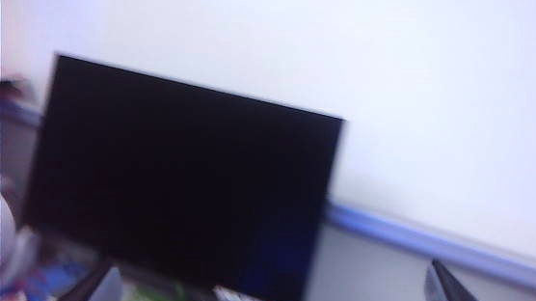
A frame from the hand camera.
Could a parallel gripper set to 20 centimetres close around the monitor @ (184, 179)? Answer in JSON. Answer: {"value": false}
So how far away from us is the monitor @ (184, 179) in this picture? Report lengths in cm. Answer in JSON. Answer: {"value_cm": 70.8}
